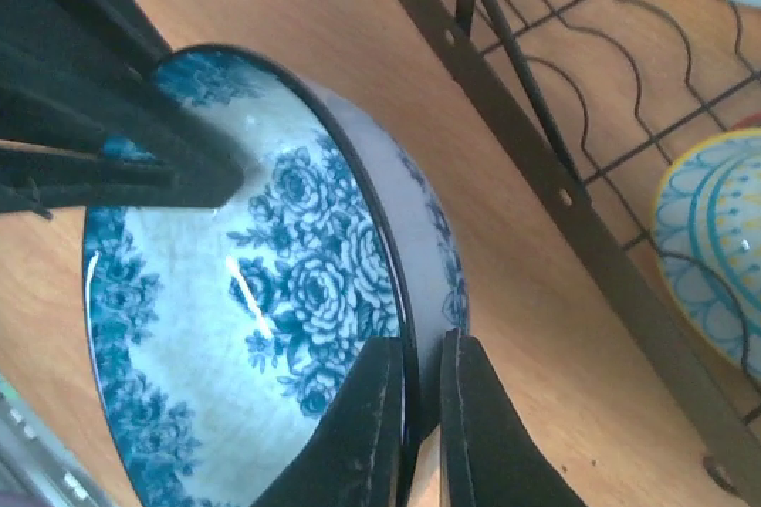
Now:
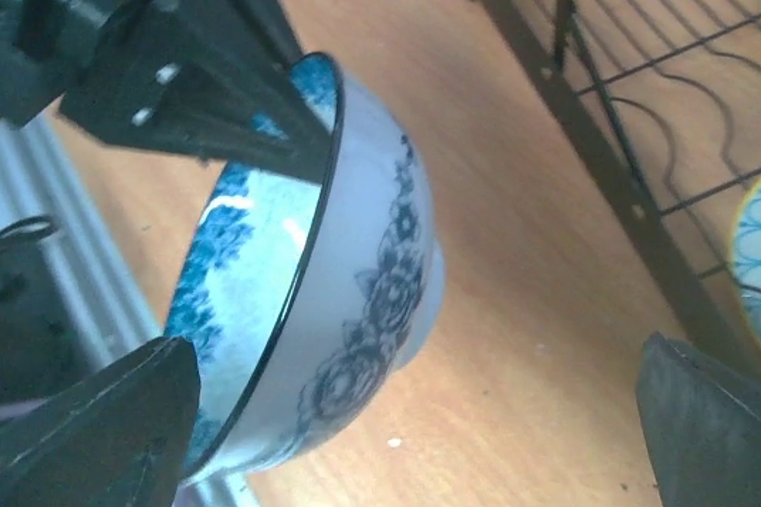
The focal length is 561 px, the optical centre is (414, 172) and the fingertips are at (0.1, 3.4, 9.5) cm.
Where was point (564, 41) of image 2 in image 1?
[473, 5]
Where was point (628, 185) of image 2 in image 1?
[554, 167]
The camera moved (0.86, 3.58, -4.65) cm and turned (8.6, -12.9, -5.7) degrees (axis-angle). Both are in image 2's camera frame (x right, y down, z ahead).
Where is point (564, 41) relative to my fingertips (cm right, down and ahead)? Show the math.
In image 1: (473, 5)
Lens distortion: small
With the camera's turn undone = (473, 5) rotated by (-8.6, 12.9, 5.7) degrees = (615, 100)
Shift in y = 100 − 41 = 59 px
Pixels from centre = 100 − 172 = -72 px
Depth = (focal length × move down − pixels from centre × move ahead) ÷ shift = (561 × 3.58 − (-72) × (-4.65)) ÷ 59 = (2008.38 − 334.8) ÷ 59 = 1673.58 ÷ 59 = 28.4 cm
Right of the camera = (x − centre x) × depth ÷ focal length = (564 − 414) × 28.4 ÷ 561 = 7.6 cm
Down from the camera = (y − centre y) × depth ÷ focal length = (41 − 172) × 28.4 ÷ 561 = -6.6 cm
From the fingertips = (right, down, depth) − fingertips = (7.6, -6.6, 28.4) − (0.1, 3.4, 9.5) = (7.5, -10.0, 18.9) cm
Is that point where the fingertips would close? no
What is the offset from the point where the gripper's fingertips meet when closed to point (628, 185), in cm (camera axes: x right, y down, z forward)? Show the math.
In image 1: (554, 167)
Lens distortion: small
With the camera's turn undone = (554, 167) rotated by (-8.6, 12.9, 5.7) degrees = (697, 277)
Shift in y = 277 − 185 = 92 px
Pixels from centre = 277 − 172 = 105 px
Depth = (focal length × move down − pixels from centre × move ahead) ÷ shift = (561 × 3.58 − 105 × (-4.65)) ÷ 92 = (2008.38 − (-488.25)) ÷ 92 = 2496.63 ÷ 92 = 27.1 cm
Right of the camera = (x − centre x) × depth ÷ focal length = (628 − 414) × 27.1 ÷ 561 = 10.3 cm
Down from the camera = (y − centre y) × depth ÷ focal length = (185 − 172) × 27.1 ÷ 561 = 0.6 cm
From the fingertips = (right, down, depth) − fingertips = (10.3, 0.6, 27.1) − (0.1, 3.4, 9.5) = (10.2, -2.8, 17.6) cm
Is that point where the fingertips would close? no
